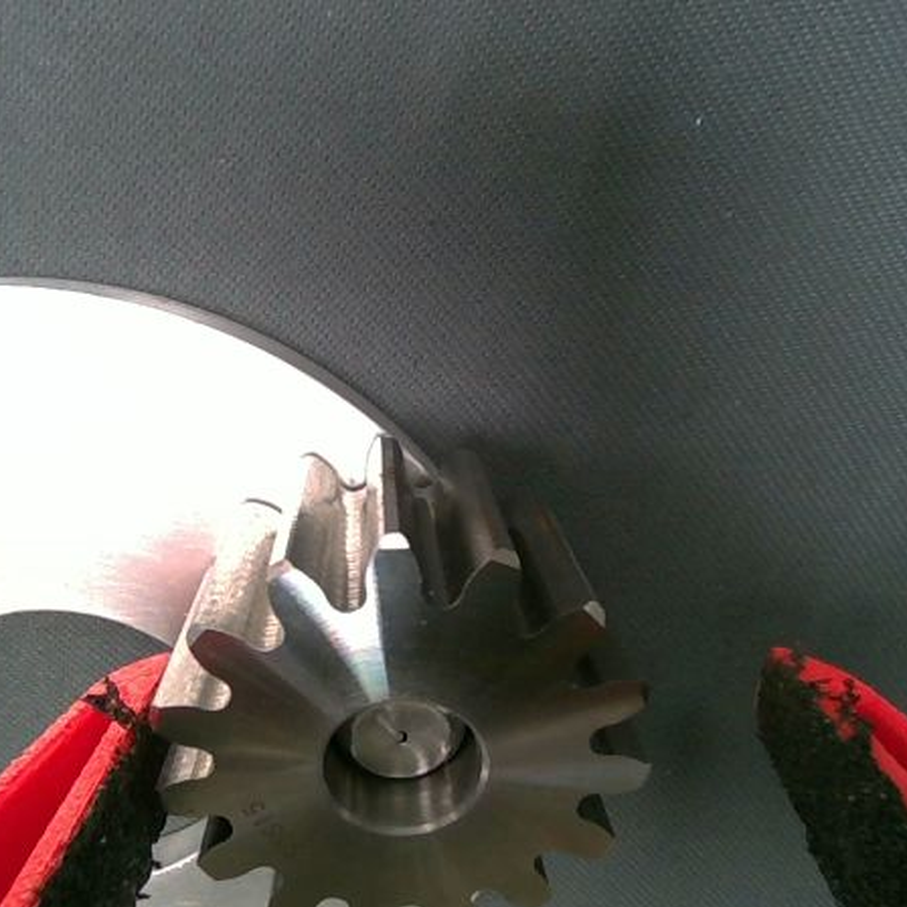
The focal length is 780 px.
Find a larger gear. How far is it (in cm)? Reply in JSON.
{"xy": [375, 713], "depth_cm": 8.0}
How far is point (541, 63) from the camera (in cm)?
9.0
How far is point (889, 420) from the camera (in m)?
0.11
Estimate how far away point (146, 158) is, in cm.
9.2
